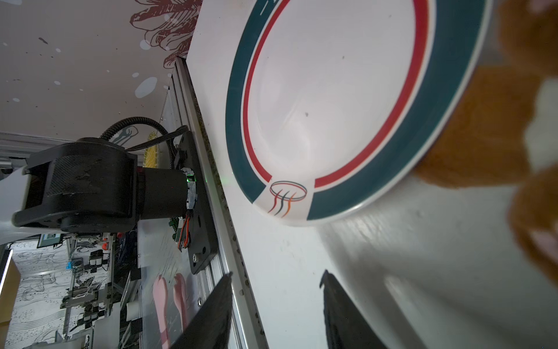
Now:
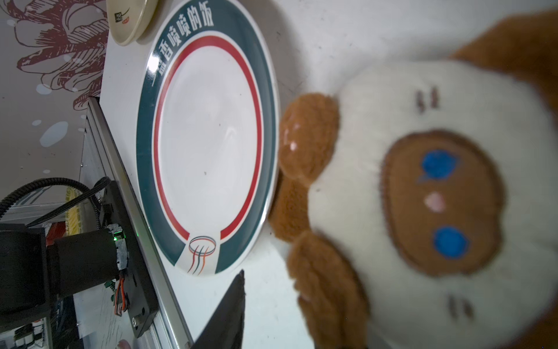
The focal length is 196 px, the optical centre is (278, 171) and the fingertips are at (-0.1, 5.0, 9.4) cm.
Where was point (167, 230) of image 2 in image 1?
[247, 171]
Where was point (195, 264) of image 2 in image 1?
[277, 207]
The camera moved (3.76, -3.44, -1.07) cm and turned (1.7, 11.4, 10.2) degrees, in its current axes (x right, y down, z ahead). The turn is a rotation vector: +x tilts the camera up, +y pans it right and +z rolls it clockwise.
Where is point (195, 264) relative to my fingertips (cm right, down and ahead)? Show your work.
Match in image 1: (277, 207)
Lens distortion: small
With the camera's turn undone = (277, 207) rotated by (-1.7, -11.4, -10.2) degrees = (245, 217)
Shift in x = 245 - 195 = 50 px
Pixels from centre = 245 - 278 = -33 px
Depth = (focal length · move right - pixels from centre · move ahead) / shift = (196 · 3.76 - (-33) · (-1.07)) / 50 = (736.96 - 35.31) / 50 = 701.65 / 50 = 14.0 cm
Right of the camera ≈ -6.0 cm
Down from the camera ≈ 6.2 cm
From the fingertips = (right, down, depth) - fingertips = (-6.0, 6.2, 14.0) - (-0.1, 5.0, 9.4) = (-5.9, 1.2, 4.6) cm
Would closing now pinch that exact spot? no
